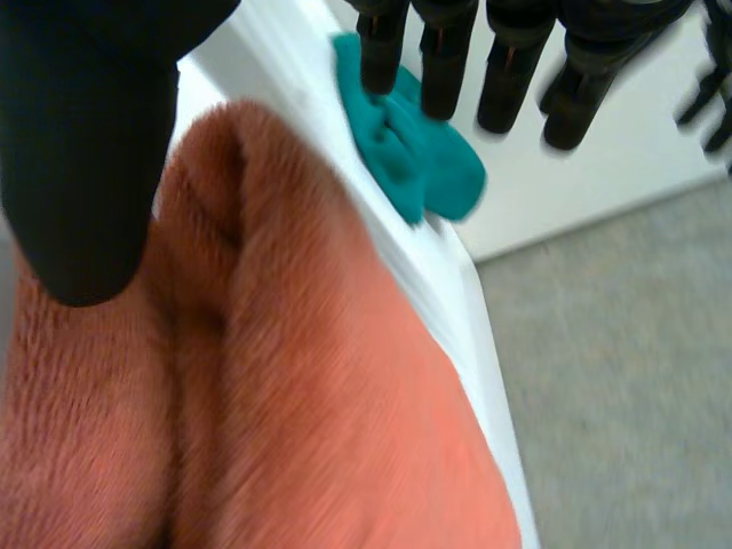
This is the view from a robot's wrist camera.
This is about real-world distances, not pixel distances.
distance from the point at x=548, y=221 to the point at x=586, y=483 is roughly 445 mm
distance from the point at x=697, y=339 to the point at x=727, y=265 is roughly 133 mm
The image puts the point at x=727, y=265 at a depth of 674 mm.
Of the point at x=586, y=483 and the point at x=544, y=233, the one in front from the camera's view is the point at x=586, y=483.
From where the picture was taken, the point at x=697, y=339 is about 640 mm away.
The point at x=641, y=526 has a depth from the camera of 553 mm.
